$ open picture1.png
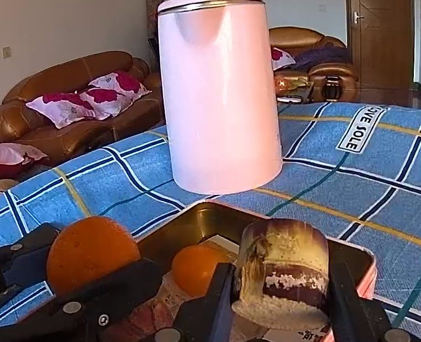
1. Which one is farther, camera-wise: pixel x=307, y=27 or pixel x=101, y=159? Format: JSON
{"answer": "pixel x=307, y=27"}
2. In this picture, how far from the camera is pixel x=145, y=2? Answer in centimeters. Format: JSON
{"answer_cm": 411.8}
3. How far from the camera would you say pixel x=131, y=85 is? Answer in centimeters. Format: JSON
{"answer_cm": 298.6}
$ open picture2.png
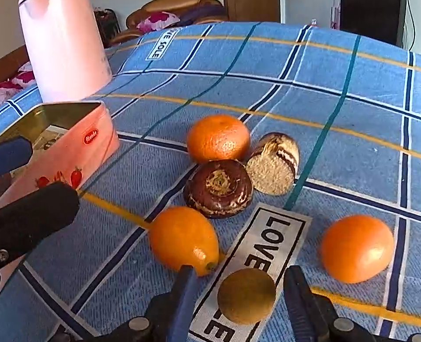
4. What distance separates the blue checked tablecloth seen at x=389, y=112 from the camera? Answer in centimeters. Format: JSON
{"answer_cm": 24.5}
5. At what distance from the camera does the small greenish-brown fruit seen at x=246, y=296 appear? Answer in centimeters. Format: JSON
{"answer_cm": 10.7}
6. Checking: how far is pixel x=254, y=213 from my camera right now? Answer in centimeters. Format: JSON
{"answer_cm": 16.9}
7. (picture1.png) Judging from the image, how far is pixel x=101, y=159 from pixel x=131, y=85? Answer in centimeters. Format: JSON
{"answer_cm": 272.1}
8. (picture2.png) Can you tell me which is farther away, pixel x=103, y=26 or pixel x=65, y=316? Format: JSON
{"answer": "pixel x=103, y=26"}
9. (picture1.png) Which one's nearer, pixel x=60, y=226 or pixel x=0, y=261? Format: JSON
{"answer": "pixel x=0, y=261"}
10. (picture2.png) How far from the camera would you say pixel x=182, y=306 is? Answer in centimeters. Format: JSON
{"answer_cm": 8.4}
